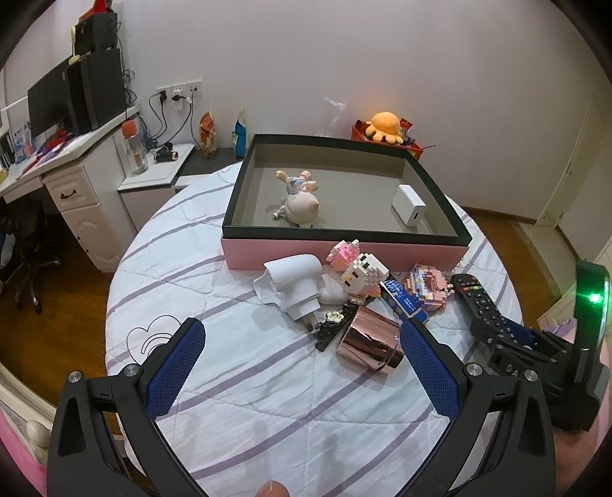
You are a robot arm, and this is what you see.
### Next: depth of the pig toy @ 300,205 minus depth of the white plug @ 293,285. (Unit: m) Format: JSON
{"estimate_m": 0.067}

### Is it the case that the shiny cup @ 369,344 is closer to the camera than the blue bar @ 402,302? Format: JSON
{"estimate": true}

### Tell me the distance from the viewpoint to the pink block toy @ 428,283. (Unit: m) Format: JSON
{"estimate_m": 0.231}

